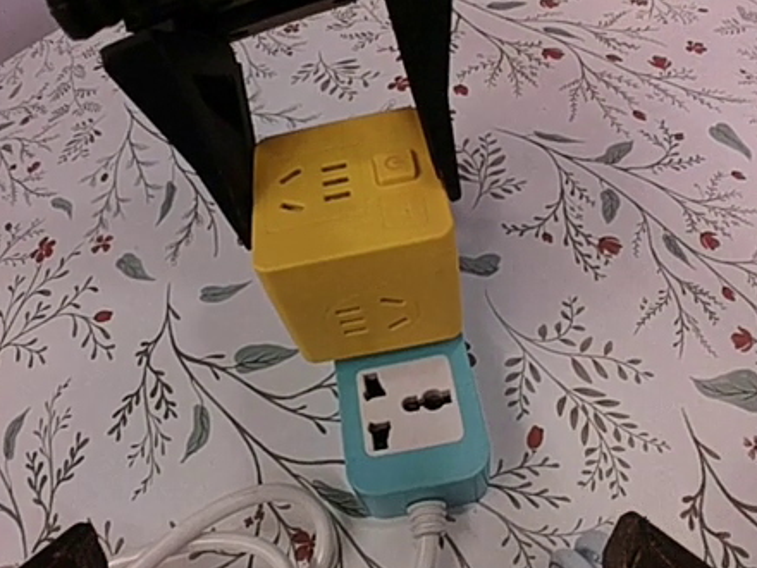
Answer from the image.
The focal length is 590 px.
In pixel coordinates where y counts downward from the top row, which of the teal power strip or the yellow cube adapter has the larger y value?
the teal power strip
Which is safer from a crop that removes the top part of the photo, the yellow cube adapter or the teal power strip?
the teal power strip
